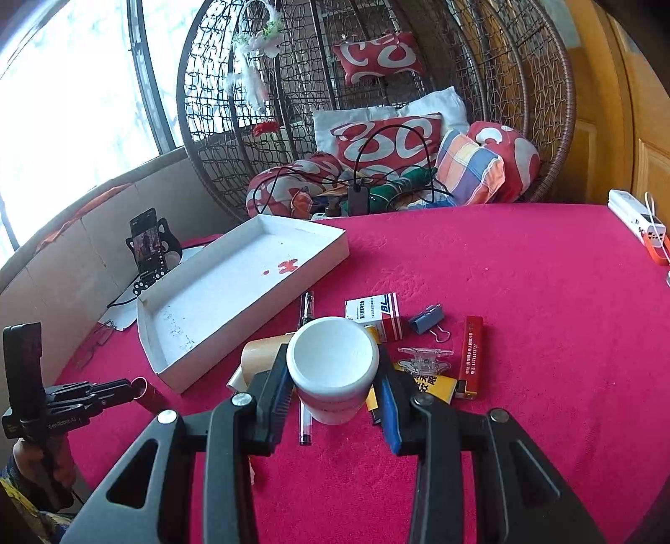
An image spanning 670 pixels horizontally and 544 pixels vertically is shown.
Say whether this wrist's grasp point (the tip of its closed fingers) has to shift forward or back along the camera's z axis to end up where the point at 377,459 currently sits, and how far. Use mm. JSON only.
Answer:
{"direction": "forward", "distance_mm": 20}

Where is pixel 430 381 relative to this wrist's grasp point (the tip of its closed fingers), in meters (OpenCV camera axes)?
(0.072, 0.038, 0.046)

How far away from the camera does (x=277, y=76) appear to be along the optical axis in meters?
0.71

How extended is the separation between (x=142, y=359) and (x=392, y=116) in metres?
1.03

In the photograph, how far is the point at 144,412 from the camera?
0.22 m

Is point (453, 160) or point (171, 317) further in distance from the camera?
point (453, 160)

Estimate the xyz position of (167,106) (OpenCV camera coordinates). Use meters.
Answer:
(-0.614, -0.656, 0.639)

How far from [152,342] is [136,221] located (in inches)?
11.92

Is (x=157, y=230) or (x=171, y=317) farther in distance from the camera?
(x=157, y=230)

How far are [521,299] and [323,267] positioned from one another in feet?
0.80

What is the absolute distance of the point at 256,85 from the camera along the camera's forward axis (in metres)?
0.53

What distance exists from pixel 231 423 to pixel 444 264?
0.30m

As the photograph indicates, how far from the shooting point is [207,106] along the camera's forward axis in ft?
1.88

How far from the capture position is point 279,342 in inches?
8.07

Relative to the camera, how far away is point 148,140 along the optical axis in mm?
678

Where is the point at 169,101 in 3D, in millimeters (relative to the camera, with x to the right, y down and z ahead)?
(-608, -677, 635)

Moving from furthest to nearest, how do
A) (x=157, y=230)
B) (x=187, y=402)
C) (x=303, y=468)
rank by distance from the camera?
(x=157, y=230) → (x=187, y=402) → (x=303, y=468)

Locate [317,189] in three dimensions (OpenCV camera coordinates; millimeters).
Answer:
(-39, -236, 624)

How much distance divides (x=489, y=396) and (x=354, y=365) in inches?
5.61

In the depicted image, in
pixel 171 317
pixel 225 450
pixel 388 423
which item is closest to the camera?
pixel 225 450

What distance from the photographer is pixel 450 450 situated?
0.05m

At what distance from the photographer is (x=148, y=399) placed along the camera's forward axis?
203mm

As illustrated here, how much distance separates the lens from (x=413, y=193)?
23.66 inches

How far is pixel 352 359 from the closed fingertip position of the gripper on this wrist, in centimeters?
3.7

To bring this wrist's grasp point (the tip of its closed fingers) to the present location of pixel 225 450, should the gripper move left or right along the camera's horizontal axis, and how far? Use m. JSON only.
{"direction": "left", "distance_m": 0.028}

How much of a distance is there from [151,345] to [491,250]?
1.574ft

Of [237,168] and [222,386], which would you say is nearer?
[222,386]
